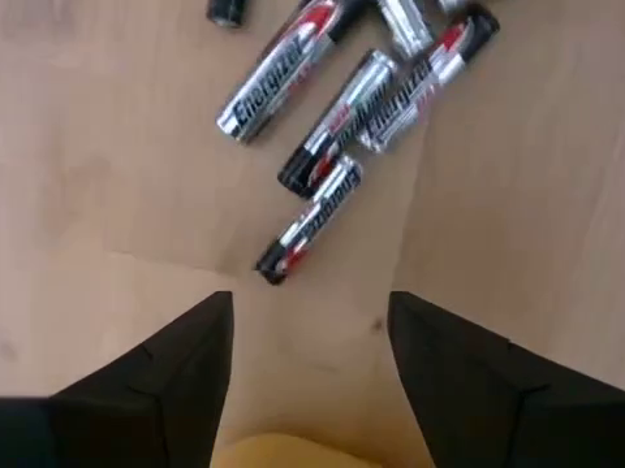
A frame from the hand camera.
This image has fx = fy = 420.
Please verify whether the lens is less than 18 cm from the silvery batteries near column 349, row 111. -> yes
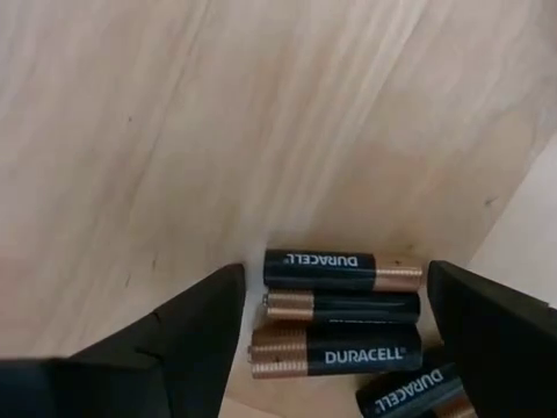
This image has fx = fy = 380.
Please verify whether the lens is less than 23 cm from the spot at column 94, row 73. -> yes
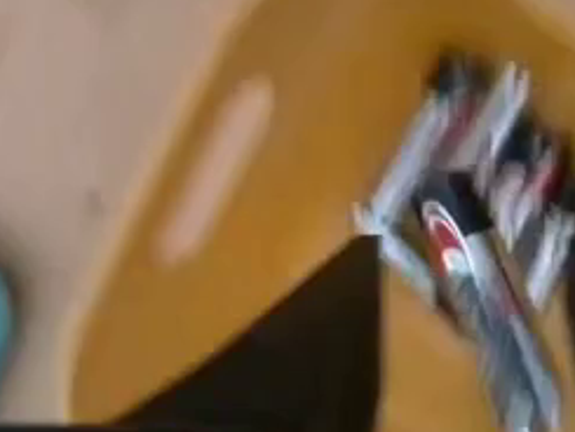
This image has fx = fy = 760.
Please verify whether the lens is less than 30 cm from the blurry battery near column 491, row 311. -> yes
